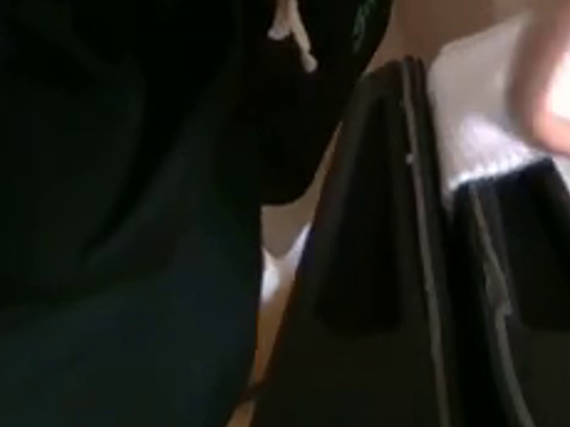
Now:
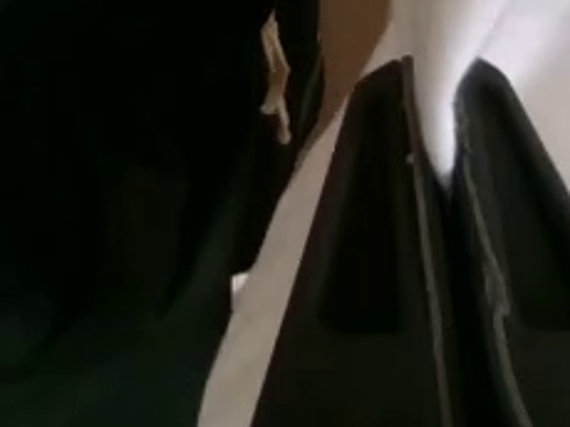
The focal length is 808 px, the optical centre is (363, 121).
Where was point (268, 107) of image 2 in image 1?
[279, 32]
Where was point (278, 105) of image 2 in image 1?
[293, 29]
